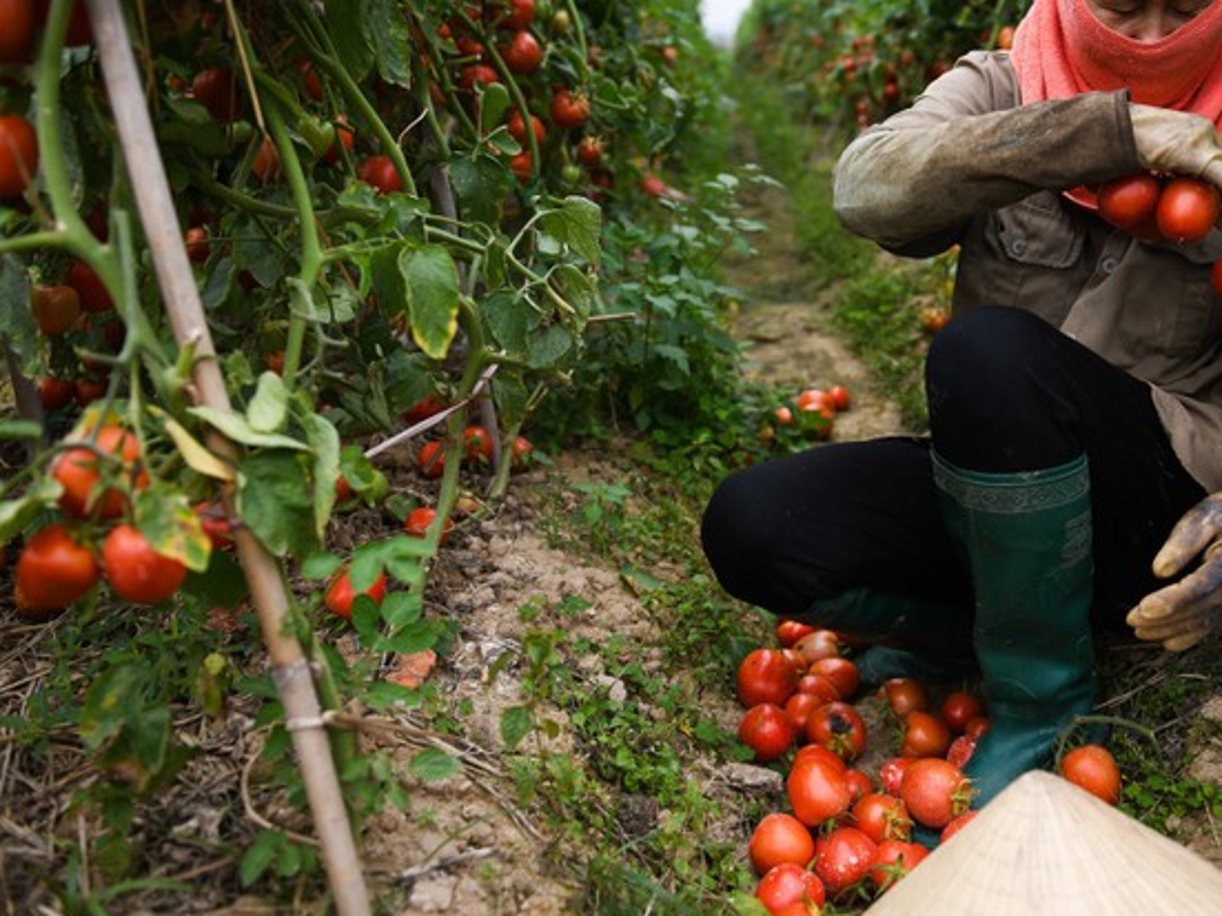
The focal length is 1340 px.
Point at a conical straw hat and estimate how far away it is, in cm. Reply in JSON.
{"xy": [1067, 877], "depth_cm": 90.0}
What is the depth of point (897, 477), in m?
1.404
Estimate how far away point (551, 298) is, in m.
1.300
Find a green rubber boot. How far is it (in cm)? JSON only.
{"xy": [1025, 606], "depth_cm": 121.7}
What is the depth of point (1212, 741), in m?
1.205
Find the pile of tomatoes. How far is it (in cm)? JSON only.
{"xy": [852, 781], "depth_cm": 125.4}
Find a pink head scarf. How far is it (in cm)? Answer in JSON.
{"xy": [1174, 58], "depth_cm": 125.4}
